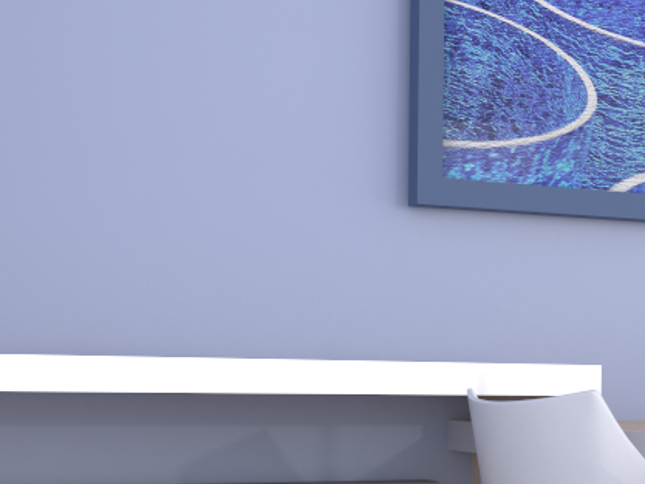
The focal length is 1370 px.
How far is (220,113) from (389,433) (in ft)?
2.57

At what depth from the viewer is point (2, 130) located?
2794 millimetres

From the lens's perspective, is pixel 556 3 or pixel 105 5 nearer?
pixel 105 5

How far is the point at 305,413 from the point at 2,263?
2.31ft

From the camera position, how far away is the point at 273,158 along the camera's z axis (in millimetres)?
2983

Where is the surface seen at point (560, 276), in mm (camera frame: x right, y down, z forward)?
(559, 79, 3201)

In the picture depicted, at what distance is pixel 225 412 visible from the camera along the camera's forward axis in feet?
9.49

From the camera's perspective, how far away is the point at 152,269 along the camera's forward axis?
9.41 ft

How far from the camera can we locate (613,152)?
10.5 feet

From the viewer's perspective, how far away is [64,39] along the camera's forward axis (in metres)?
2.85

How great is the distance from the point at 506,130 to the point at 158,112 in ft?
2.56

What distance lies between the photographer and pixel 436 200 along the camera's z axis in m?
3.03

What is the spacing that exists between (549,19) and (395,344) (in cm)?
83

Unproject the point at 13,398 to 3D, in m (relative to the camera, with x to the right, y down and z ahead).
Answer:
(-0.61, 0.31, 2.75)

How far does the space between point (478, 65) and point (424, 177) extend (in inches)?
11.4

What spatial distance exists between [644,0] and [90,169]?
1366mm

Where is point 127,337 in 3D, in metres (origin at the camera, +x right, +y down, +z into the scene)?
(-0.40, 0.20, 2.84)

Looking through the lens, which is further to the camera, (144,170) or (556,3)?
(556,3)

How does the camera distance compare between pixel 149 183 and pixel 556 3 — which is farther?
pixel 556 3

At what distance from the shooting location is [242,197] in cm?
295

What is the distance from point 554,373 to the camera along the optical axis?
265cm
